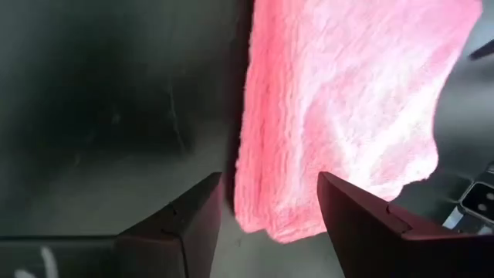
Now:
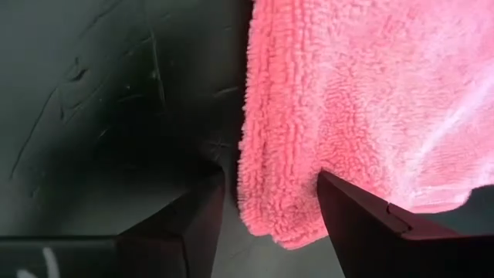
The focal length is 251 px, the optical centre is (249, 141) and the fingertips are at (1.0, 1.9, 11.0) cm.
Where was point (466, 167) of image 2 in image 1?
[400, 169]
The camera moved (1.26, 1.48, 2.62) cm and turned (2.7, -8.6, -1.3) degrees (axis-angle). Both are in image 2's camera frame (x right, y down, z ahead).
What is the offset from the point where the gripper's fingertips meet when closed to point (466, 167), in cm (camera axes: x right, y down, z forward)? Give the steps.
Match in image 1: (400, 169)
Lens distortion: small, but the parallax is too slight for a reliable depth
Depth by eye: about 14.9 cm
Right of the camera: about 13.1 cm
Down from the camera: about 1.6 cm
From the fingertips = (right, down, depth) - fingertips = (13.1, 1.6, 14.9) - (1.0, 1.9, 11.0) = (12.1, -0.3, 3.9) cm
If I closed now, would that point be between the fingertips? no
